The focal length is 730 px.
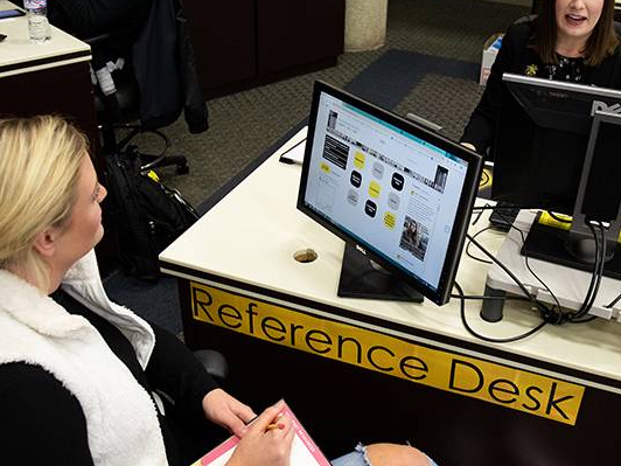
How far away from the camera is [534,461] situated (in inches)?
59.5

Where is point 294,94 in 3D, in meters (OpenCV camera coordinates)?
(-0.09, -0.82, 4.33)

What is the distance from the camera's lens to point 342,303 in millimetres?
1495

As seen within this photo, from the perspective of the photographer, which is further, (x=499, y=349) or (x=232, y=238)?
(x=232, y=238)

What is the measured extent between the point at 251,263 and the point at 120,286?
120cm

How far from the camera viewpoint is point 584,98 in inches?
53.6

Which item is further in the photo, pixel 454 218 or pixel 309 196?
pixel 309 196

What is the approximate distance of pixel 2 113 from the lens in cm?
236

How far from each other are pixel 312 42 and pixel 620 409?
353 cm

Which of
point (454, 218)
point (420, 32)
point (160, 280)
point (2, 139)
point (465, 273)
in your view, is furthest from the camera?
point (420, 32)

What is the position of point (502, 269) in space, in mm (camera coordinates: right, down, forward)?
(369, 69, 1409)

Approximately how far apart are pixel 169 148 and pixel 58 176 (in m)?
2.66

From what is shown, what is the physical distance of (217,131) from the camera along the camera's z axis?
12.5 ft

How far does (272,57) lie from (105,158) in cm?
196

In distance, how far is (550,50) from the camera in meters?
2.19

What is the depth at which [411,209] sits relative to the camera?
138cm

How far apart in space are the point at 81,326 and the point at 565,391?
893 millimetres

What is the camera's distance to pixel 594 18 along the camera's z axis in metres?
2.12

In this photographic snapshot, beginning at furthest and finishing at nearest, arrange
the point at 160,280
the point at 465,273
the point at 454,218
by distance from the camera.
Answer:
the point at 160,280 → the point at 465,273 → the point at 454,218

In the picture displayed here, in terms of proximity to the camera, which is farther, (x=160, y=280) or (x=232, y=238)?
(x=160, y=280)

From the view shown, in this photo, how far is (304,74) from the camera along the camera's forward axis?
4.62m

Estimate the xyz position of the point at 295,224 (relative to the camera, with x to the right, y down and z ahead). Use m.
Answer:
(-0.03, -0.02, 1.75)

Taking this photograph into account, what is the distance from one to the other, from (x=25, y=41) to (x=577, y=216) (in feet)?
6.32
